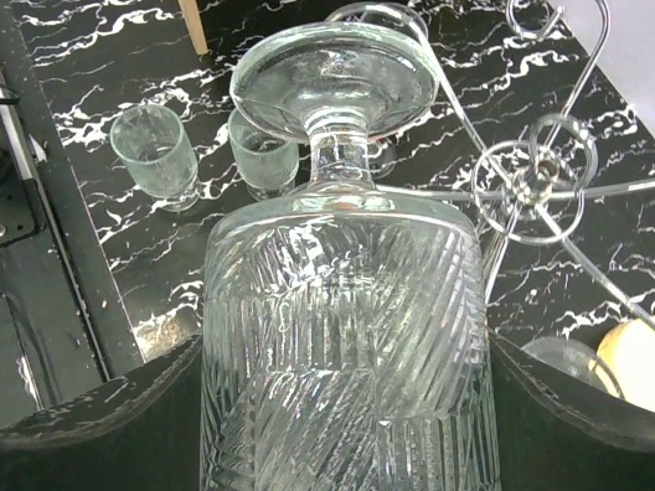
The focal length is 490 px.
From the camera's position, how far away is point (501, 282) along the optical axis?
0.555 m

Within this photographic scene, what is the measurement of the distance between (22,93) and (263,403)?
69.2cm

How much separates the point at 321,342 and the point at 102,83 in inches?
25.69

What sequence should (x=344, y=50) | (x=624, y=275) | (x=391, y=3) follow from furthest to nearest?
1. (x=391, y=3)
2. (x=624, y=275)
3. (x=344, y=50)

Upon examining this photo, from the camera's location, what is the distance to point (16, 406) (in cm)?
48.2

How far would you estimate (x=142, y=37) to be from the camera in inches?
26.21

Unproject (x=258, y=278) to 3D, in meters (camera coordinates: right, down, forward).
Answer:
(-0.014, 0.007, 0.099)

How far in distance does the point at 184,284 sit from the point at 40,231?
17.2 centimetres

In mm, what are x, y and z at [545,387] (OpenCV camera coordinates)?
(41, 26, 87)

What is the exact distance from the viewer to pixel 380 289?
0.093 m

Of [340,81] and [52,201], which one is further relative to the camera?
[52,201]

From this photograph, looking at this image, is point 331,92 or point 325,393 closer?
point 325,393

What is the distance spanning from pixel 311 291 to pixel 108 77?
64.9 centimetres

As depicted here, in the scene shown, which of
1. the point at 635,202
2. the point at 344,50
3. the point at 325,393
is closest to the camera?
the point at 325,393

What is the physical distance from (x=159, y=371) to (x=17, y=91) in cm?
66.9

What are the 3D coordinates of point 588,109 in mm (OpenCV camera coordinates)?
(360, -188, 655)

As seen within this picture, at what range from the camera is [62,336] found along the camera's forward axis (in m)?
0.512

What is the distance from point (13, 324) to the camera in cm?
51.2

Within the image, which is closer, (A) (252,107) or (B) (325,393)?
(B) (325,393)

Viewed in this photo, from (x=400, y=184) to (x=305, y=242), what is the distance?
0.515m

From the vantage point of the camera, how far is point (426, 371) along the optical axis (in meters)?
0.090

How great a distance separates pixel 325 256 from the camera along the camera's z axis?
0.096 meters

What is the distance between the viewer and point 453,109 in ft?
2.104
